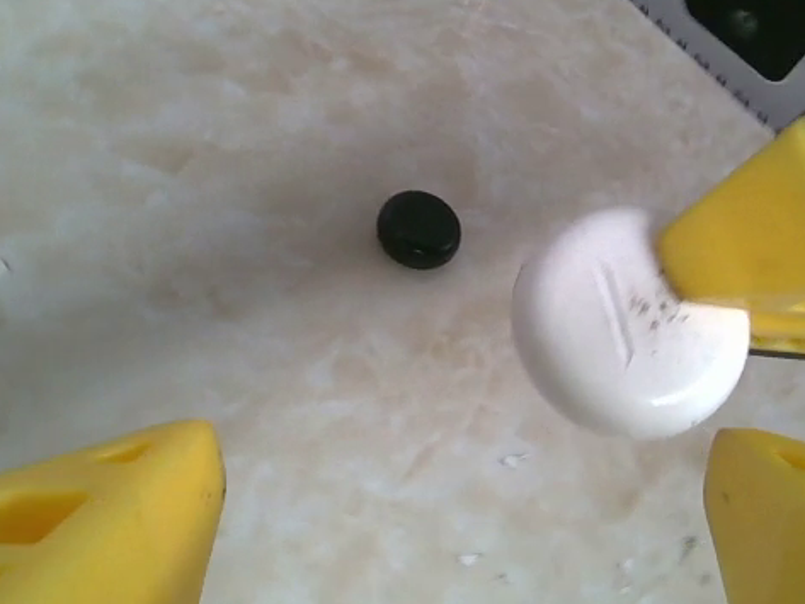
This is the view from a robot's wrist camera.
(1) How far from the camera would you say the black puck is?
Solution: 375 millimetres.
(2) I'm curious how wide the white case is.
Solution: 33 millimetres.
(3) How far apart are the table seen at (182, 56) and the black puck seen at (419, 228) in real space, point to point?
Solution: 188 millimetres.
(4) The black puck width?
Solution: 48 millimetres.
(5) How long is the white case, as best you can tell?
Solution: 47 millimetres.
